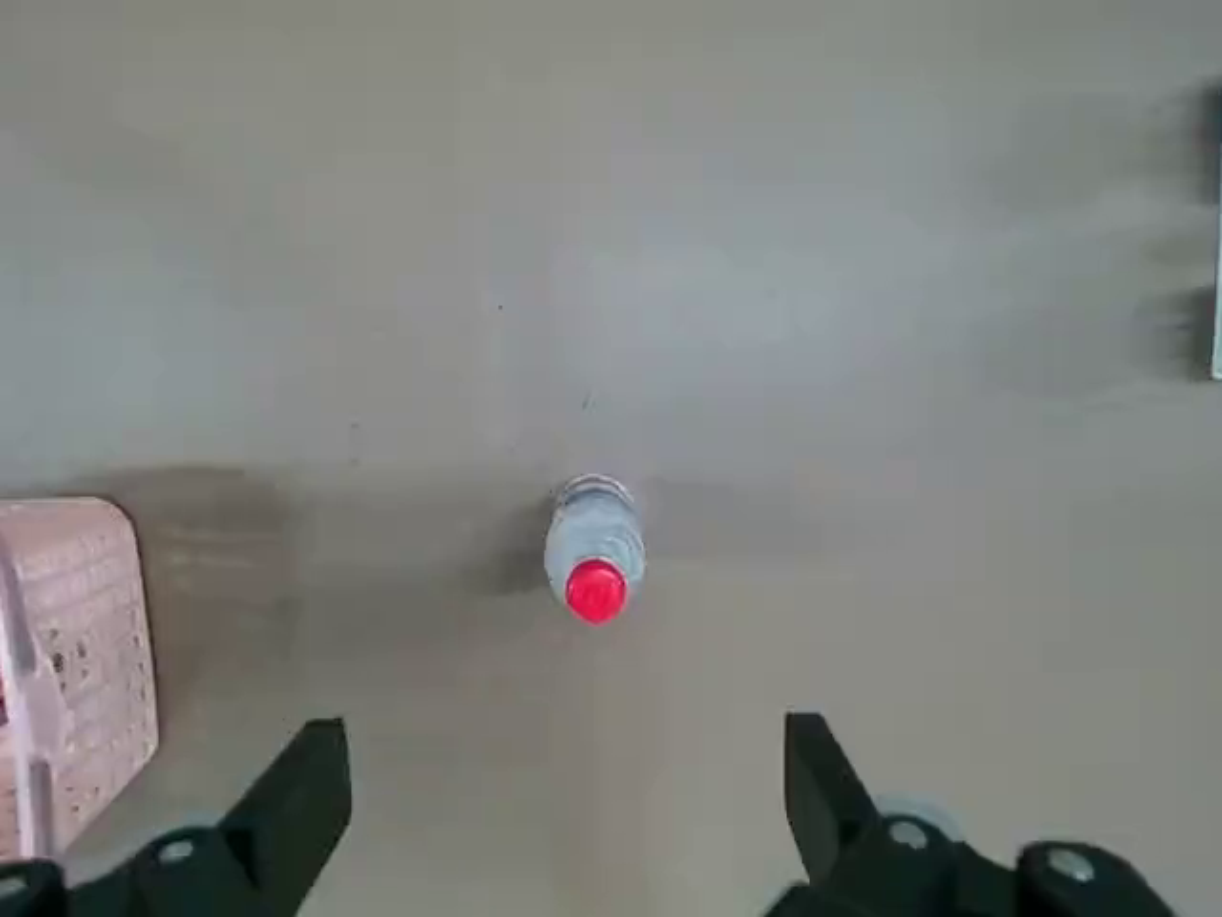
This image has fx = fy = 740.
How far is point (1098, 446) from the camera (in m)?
0.590
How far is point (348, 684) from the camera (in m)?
0.614
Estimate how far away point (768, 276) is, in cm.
57.4
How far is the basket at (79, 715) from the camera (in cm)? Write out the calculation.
Physical size ≈ 23.5 cm
Opposite edges: (79, 499), (79, 833)
Apparent size = 833 - 499 = 334 px
Distance from the camera = focal length · physical size / apparent size = 740 · 23.5 / 334 = 52.1 cm
